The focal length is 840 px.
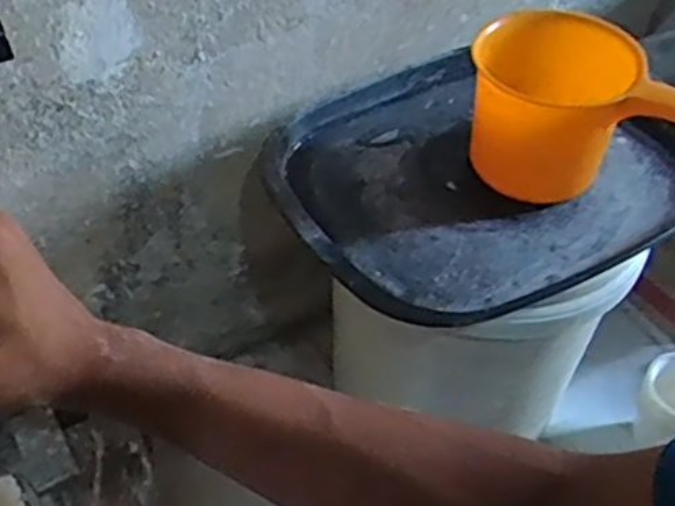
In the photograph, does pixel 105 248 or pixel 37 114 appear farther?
pixel 105 248

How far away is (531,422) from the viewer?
0.877 metres

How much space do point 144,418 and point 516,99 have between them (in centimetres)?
39.3

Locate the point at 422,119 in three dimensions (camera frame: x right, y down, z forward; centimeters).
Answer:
(8.4, -13.3, 83.2)

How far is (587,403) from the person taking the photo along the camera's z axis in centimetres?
108.2

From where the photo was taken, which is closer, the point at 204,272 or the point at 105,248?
the point at 105,248

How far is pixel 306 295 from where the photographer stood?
102.1cm

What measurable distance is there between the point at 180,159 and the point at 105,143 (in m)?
0.081

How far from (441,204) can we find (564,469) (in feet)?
1.209

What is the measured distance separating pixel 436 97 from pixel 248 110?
192 millimetres

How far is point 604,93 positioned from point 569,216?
0.458 ft

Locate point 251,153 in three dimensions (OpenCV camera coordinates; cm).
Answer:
(-8.6, -9.9, 83.2)

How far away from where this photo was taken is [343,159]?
769mm

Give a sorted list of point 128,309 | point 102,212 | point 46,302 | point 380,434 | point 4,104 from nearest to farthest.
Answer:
1. point 46,302
2. point 380,434
3. point 4,104
4. point 102,212
5. point 128,309

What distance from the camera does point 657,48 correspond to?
1.105 meters

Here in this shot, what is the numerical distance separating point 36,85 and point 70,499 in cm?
42.2

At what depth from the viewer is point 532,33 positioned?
0.721 meters

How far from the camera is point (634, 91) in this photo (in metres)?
0.684

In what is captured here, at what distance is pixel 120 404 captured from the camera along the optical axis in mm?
387

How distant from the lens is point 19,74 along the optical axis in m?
0.652

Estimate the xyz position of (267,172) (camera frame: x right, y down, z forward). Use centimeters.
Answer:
(-6.0, -6.9, 71.6)

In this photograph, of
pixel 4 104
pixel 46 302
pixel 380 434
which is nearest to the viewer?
pixel 46 302

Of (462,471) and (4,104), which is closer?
(462,471)
